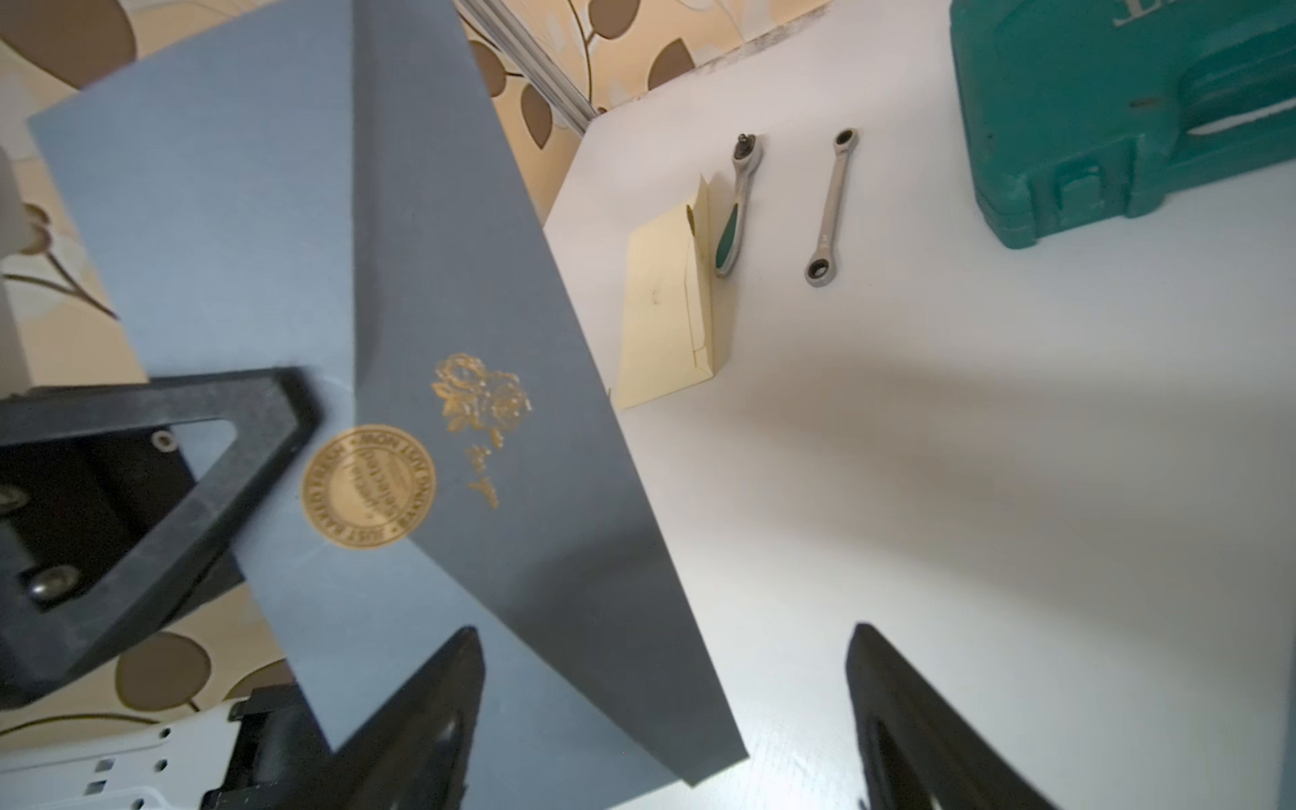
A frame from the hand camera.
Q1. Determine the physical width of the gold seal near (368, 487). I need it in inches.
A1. I'd say 1.2 in.

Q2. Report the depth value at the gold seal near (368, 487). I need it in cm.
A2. Approximately 10.7 cm.

